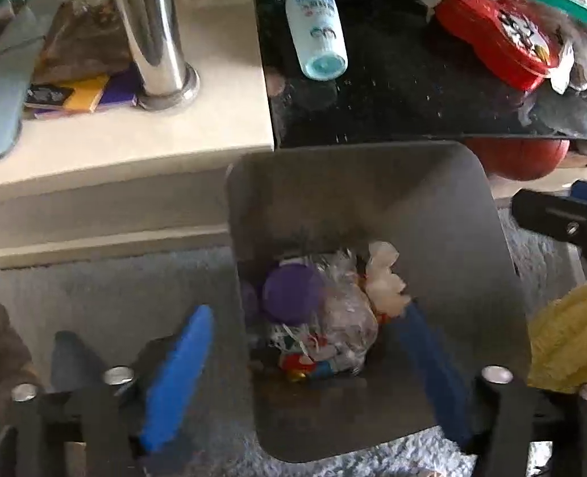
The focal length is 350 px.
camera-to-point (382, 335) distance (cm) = 41
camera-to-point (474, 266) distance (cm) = 22
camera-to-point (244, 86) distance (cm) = 25
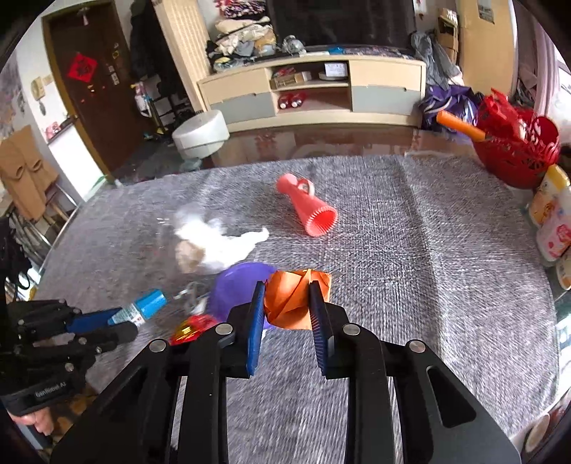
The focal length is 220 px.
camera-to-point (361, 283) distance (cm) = 19
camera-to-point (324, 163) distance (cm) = 32
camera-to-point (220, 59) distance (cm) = 119
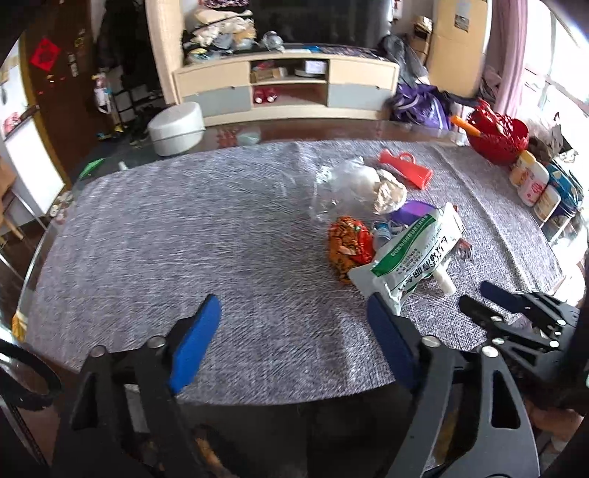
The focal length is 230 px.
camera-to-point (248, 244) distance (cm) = 26
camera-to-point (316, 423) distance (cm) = 14
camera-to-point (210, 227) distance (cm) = 27
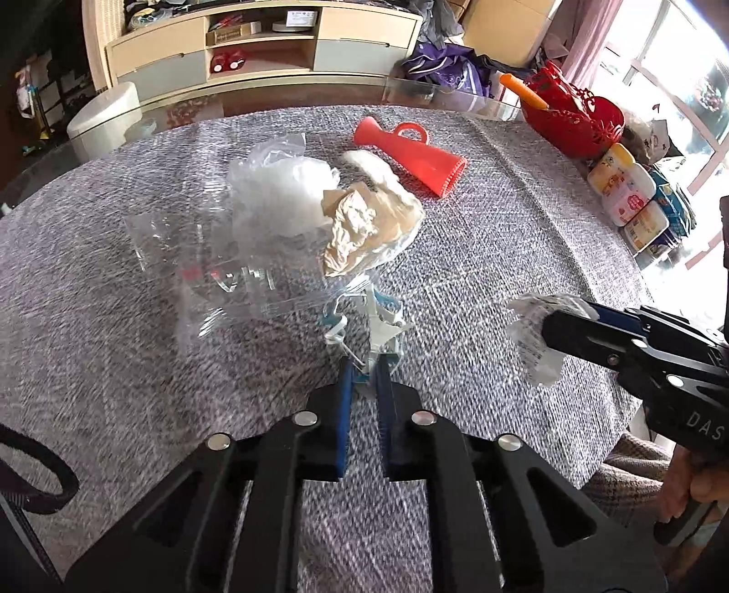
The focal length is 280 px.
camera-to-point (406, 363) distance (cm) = 14
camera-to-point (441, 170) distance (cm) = 18
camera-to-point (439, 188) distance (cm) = 19
